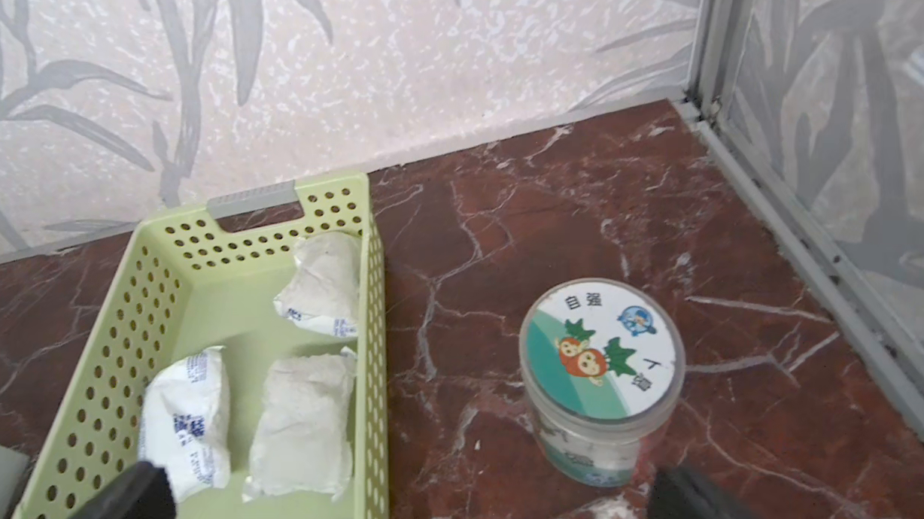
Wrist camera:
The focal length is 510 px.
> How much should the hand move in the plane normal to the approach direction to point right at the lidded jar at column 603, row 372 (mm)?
Right 100mm, then down 109mm
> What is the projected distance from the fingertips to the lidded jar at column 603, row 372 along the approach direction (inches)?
Approx. 5.4in
